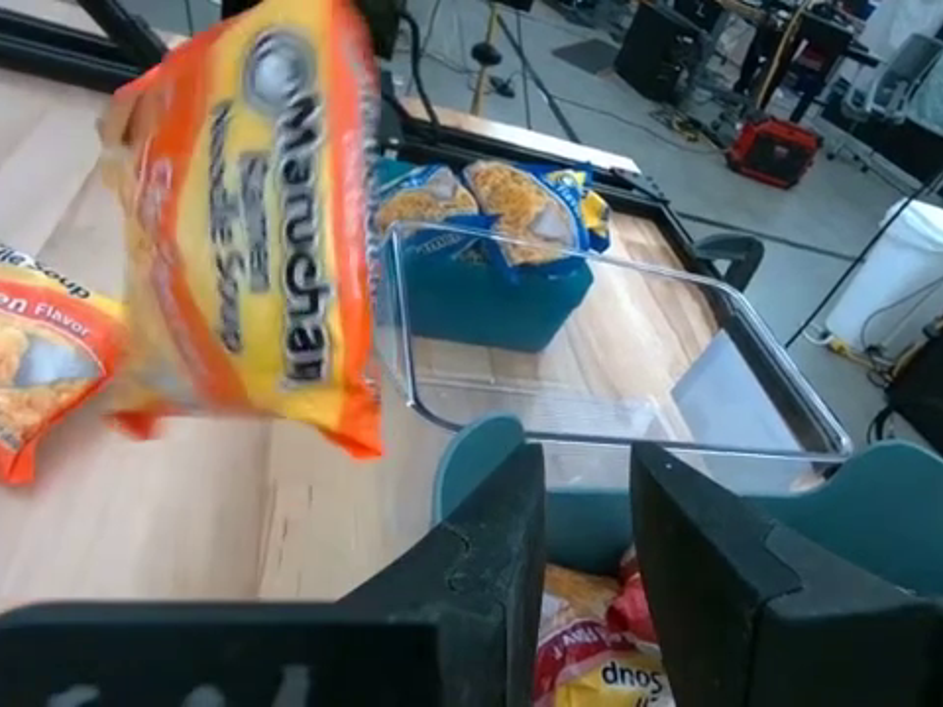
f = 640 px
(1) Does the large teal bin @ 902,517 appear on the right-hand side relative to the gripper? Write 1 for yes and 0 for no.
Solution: 1
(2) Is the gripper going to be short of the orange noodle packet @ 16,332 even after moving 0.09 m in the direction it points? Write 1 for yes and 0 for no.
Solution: 1
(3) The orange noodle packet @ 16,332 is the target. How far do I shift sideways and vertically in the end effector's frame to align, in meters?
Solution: 0.235 m to the left, then 0.030 m down
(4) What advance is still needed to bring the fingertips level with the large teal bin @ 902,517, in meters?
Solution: 0.173 m
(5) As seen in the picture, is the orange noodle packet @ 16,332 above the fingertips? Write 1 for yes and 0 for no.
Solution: 1
